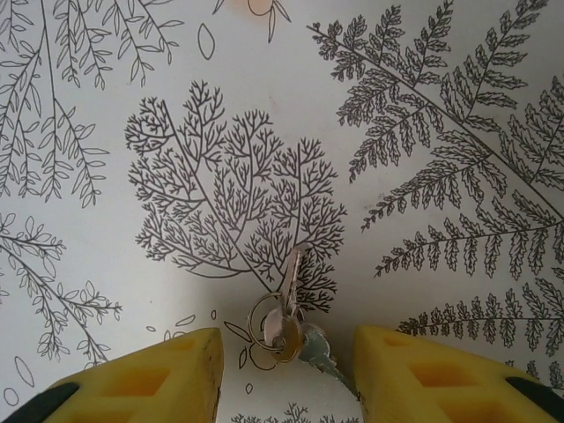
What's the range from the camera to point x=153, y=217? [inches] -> 3.9
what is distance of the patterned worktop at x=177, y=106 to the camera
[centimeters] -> 9.4
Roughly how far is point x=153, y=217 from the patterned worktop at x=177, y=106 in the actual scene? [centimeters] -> 3.2
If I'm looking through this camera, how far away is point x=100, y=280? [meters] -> 0.104
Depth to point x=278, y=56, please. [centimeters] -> 8.8
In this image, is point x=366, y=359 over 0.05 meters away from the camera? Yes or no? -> yes
